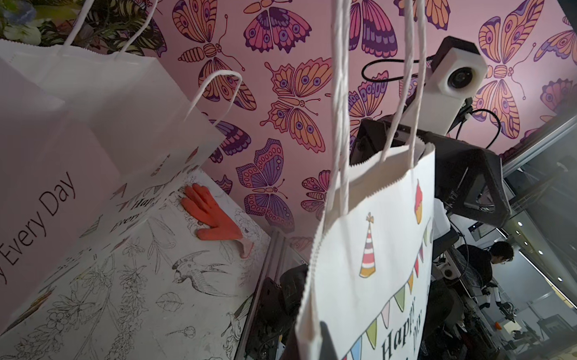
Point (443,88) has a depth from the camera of 242 millimetres.
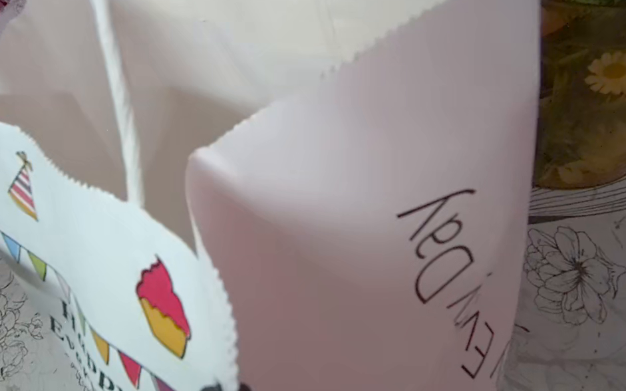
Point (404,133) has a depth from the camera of 98 millimetres.
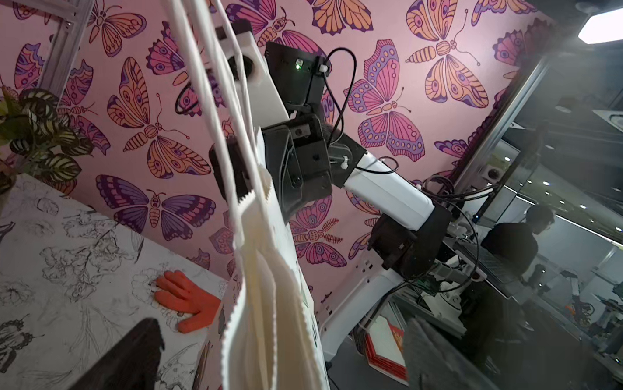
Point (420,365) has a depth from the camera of 96 millimetres.
